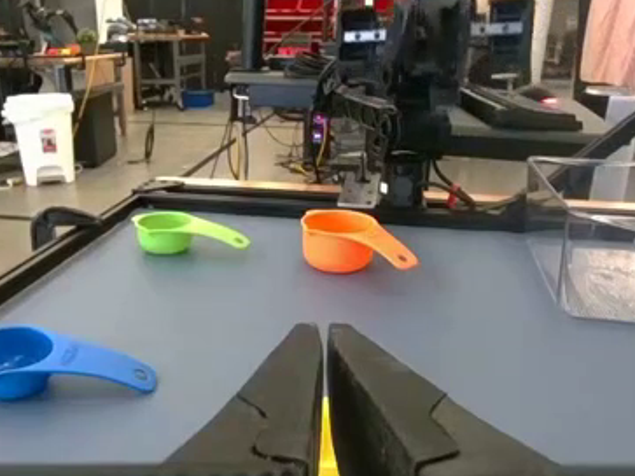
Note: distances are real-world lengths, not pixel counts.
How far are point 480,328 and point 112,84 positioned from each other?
16.208 ft

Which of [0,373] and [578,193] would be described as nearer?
[0,373]

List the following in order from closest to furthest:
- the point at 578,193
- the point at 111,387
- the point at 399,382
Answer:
the point at 399,382 < the point at 111,387 < the point at 578,193

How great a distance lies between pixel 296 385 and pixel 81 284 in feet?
1.734

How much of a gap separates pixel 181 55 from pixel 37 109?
2277mm

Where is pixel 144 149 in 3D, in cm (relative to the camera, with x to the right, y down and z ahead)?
(-150.8, -76.8, 483.0)

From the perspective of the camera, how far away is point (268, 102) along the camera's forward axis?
115.7 cm

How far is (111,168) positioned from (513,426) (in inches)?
171.61

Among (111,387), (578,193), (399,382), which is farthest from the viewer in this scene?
(578,193)

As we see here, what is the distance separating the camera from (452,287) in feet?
1.867

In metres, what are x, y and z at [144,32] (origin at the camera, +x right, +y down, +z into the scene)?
(-1.682, -1.993, 5.391)

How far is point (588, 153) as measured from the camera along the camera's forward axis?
70.7 cm

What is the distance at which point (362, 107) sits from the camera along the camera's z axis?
737 millimetres

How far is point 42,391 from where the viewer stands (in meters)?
0.386

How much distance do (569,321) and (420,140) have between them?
29.1cm

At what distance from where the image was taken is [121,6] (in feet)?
18.029

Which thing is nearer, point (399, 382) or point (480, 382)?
point (399, 382)

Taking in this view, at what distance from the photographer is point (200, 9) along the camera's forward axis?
5570 millimetres

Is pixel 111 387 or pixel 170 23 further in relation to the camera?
pixel 170 23

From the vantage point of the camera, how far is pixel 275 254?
2.087 ft

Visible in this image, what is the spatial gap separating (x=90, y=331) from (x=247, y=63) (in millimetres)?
876

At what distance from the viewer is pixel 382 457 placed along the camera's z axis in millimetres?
69

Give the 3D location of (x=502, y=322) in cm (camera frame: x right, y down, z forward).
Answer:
(16.0, 7.4, 50.5)
